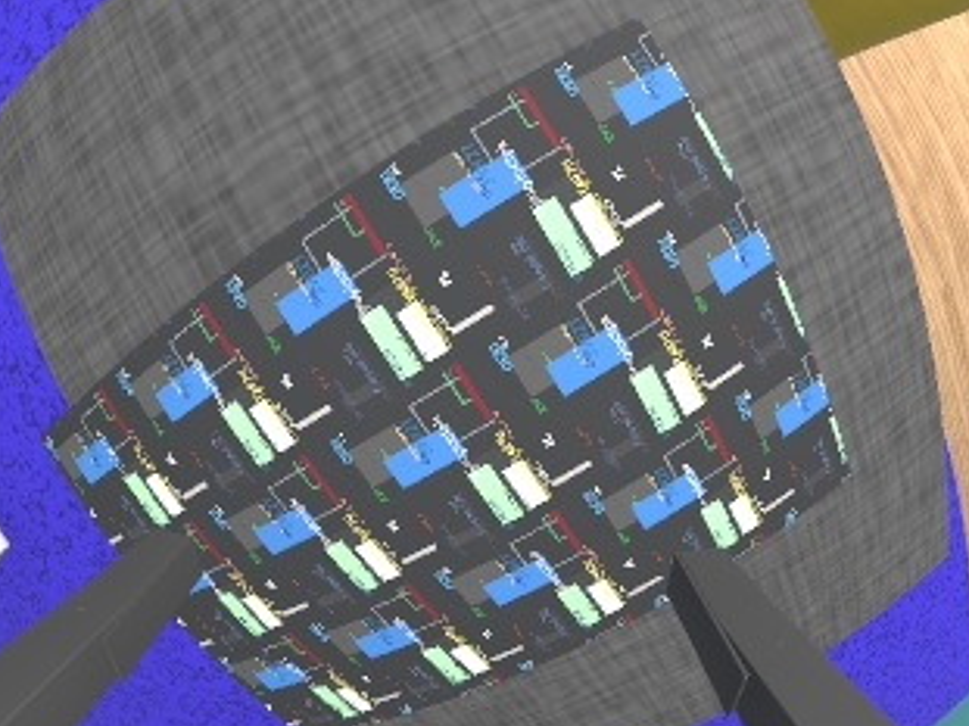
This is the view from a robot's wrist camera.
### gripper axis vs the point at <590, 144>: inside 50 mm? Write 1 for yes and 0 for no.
0

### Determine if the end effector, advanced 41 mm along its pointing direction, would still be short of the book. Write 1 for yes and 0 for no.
1

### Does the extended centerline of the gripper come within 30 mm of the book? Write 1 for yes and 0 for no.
1

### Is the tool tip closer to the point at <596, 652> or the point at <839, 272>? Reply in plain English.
The point at <596, 652> is the closer one.

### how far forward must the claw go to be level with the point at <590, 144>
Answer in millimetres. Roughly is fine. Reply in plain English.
Looks like 58 mm.

